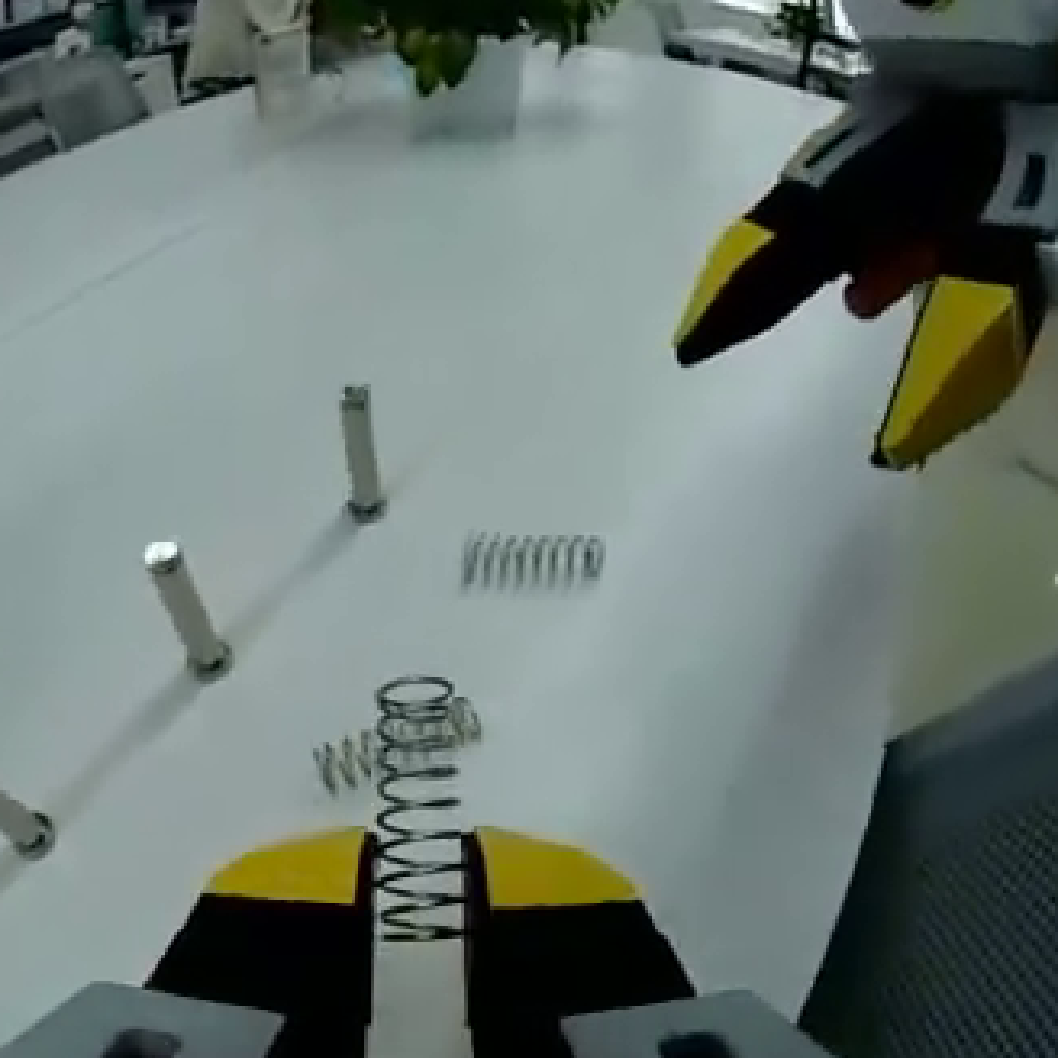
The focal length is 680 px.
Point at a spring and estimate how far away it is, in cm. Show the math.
Position in the image: (495, 556)
Edges: (466, 559), (601, 559)
Apparent span = 601 − 466 = 135 px
Actual span ≈ 5.3 cm
Depth = focal length × actual span ÷ apparent span = 680 × 5.3 ÷ 135 = 26.7 cm
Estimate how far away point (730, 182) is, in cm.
61.5
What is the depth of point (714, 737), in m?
0.205
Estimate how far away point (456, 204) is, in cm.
54.0
